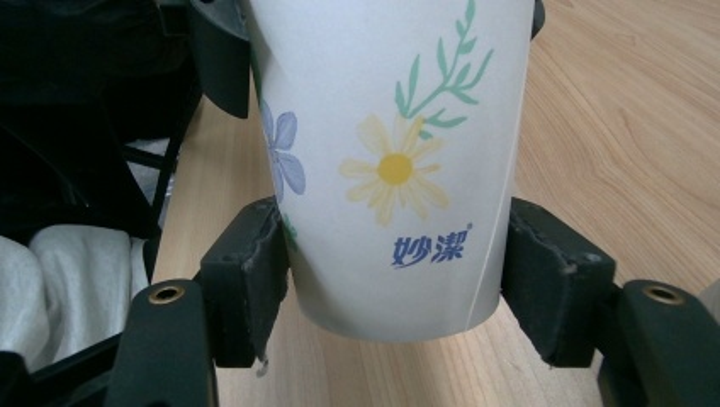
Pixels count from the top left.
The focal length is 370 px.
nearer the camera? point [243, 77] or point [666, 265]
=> point [243, 77]
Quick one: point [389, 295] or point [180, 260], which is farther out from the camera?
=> point [180, 260]
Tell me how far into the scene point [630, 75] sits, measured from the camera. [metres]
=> 0.283
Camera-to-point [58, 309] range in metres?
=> 0.254
